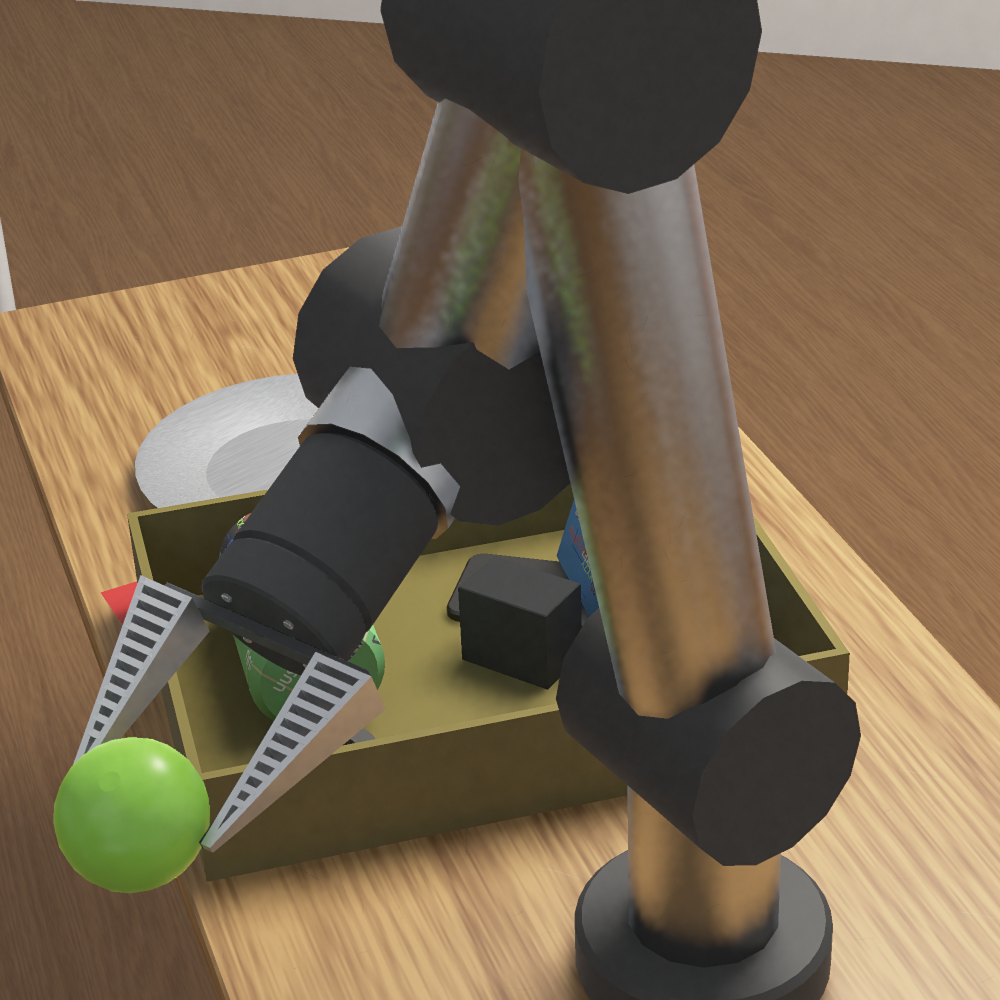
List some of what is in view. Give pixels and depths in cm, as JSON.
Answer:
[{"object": "box", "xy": [518, 620], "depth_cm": 142.6}]

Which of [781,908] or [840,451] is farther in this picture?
[840,451]

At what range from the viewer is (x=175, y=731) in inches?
53.56

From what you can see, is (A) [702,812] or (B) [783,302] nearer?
(A) [702,812]

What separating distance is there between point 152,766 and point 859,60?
335.1 centimetres

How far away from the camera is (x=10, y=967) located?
213.1 centimetres

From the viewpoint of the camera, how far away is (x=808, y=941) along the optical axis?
1192 mm

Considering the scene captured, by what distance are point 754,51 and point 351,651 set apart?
1.043 ft

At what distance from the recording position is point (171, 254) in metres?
3.46

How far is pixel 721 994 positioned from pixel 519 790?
21.6 centimetres

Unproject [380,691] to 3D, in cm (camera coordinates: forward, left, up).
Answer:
(144.8, 7.8, -12.5)

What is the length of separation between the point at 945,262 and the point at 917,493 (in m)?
0.67

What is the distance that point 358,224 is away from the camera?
3.53m

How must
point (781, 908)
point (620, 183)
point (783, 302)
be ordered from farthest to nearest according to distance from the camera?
point (783, 302) > point (781, 908) > point (620, 183)

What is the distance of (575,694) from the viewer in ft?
3.75

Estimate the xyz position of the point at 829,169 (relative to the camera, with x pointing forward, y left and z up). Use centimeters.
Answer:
(364.7, -54.0, 54.2)

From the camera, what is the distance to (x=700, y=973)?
117.4 cm

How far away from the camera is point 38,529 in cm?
279.7
